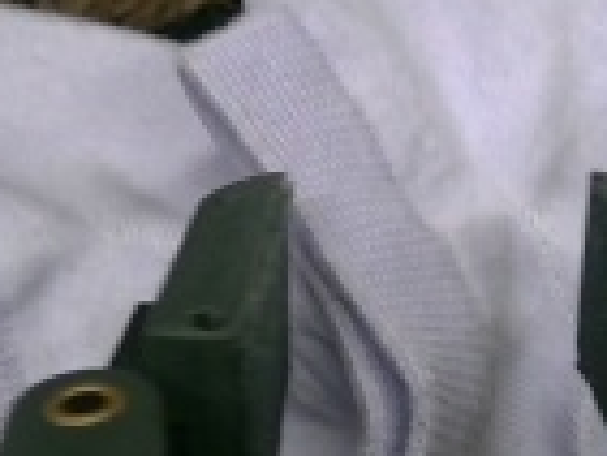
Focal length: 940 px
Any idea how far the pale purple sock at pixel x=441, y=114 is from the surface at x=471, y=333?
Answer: 3.2 centimetres
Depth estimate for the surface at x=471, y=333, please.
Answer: 11.0 centimetres
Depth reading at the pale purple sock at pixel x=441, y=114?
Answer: 12.6 centimetres
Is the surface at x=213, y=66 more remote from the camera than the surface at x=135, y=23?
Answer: No
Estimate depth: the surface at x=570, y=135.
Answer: 13.5 centimetres
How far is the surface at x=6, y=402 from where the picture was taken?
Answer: 11.4 centimetres
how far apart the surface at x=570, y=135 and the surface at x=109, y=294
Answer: 6.9 centimetres
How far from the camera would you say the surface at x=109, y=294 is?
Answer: 12.1 centimetres
